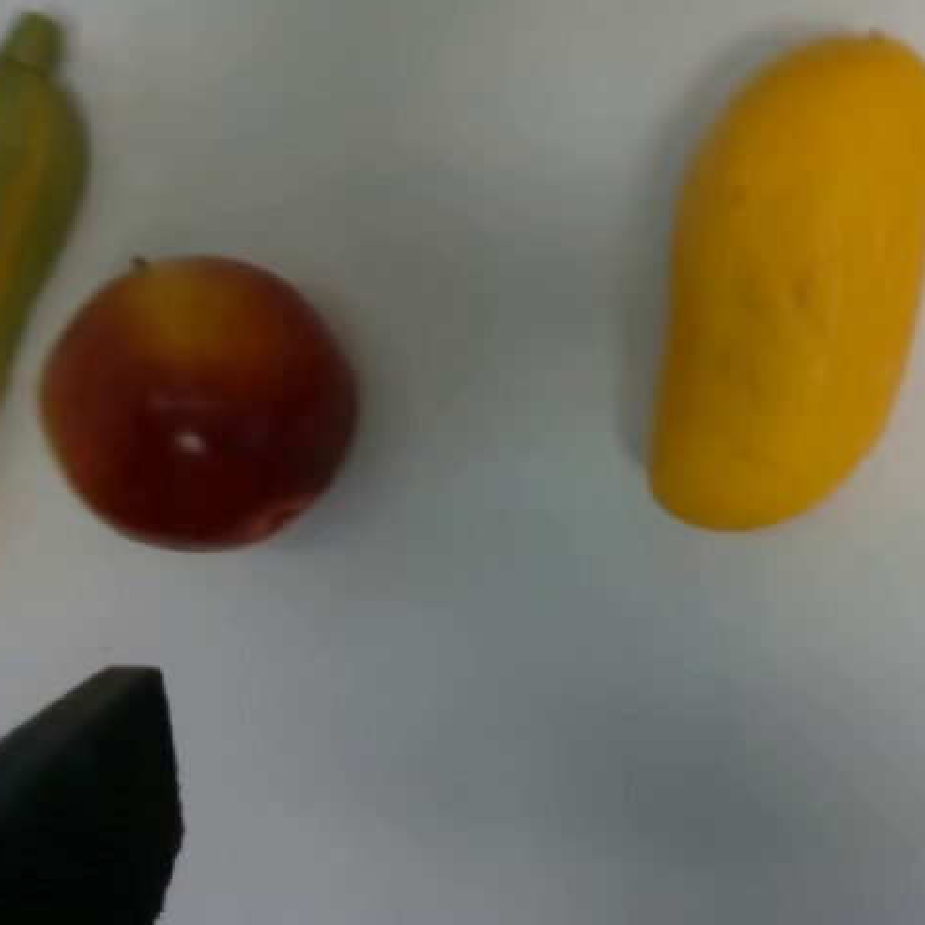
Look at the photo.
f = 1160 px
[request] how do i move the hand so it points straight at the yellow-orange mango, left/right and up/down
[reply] Adjust 4 centimeters right and 2 centimeters up.
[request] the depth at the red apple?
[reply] It's 26 centimeters away.
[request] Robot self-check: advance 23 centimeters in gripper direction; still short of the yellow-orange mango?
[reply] No.
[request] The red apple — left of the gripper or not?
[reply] Yes.
